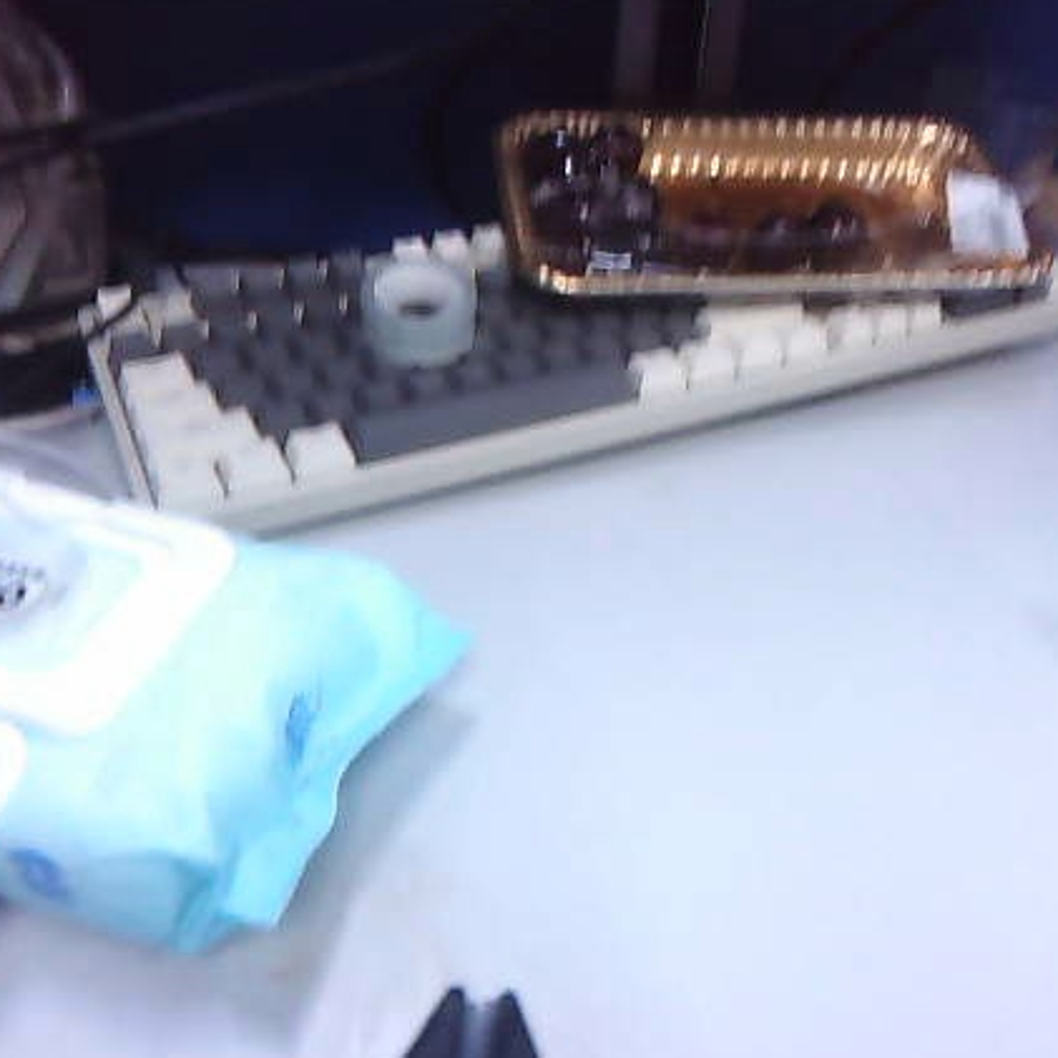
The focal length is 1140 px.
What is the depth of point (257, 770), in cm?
28.6
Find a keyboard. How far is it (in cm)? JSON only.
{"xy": [260, 418], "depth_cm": 43.3}
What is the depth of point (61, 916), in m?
0.286
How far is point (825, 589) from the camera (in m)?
0.420
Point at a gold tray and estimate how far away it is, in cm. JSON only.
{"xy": [885, 167], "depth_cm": 56.8}
